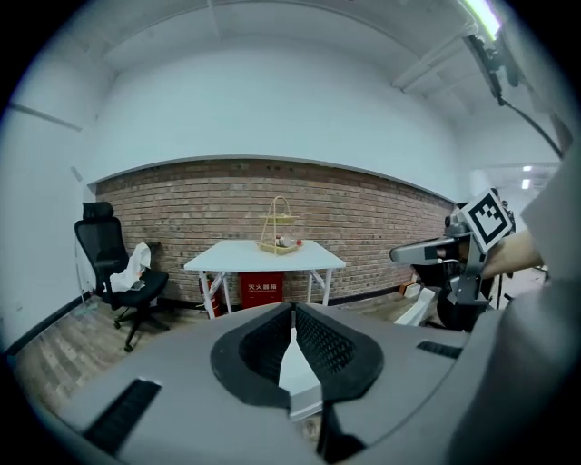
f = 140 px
Input: Depth-wise, which is further back, the spot at pixel 189,189 or the spot at pixel 367,273?
Output: the spot at pixel 367,273
Input: So which is further, the spot at pixel 359,295 or the spot at pixel 265,285?
Output: the spot at pixel 359,295
Input: Find the distance between the spot at pixel 303,278 and the camera. Give it in metres. A rough figure will do.
Output: 1.3 meters
Input: Distance of the spot at pixel 188,318 from the lens, in metres? A rough figure will do.
Output: 1.0 meters
Input: depth from camera for the spot at pixel 377,240
Give it in metres. A rough figure will do.
Output: 1.4 meters
Input: Distance between the spot at pixel 377,240 and the spot at pixel 359,295 please
Give it in metres. A rough figure will do.
Output: 0.7 meters
